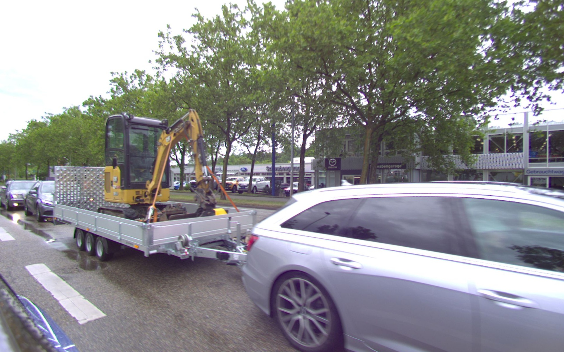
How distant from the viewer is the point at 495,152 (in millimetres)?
23291

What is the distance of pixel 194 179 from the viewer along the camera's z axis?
4.83 metres

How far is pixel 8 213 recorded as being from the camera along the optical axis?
14063 millimetres

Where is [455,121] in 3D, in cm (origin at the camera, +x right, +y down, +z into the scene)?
(980, -289, 1616)

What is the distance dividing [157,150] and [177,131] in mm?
843

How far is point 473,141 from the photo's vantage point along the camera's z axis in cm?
1708

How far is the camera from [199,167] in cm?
493

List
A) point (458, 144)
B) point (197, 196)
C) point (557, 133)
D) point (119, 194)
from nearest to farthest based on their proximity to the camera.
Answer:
point (197, 196), point (119, 194), point (458, 144), point (557, 133)

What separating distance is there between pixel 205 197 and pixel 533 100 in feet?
53.6

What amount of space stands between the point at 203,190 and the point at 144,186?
1.99m

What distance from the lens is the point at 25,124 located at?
51727mm

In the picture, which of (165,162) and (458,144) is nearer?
(165,162)

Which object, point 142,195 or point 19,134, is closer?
point 142,195

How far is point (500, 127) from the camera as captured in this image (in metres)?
23.1

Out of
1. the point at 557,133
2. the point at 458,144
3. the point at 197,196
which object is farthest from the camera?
the point at 557,133

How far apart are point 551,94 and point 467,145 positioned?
4171 mm

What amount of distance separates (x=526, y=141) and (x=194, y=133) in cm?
3233

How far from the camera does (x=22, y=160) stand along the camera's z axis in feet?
169

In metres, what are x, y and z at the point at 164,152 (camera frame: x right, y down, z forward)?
(-2.19, -0.42, 5.67)

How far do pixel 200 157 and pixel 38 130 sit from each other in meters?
54.8

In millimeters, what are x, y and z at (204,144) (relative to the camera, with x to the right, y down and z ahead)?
(-1232, -506, 4953)

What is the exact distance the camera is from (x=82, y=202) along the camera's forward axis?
7790 mm

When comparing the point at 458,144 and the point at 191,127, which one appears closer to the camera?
the point at 191,127
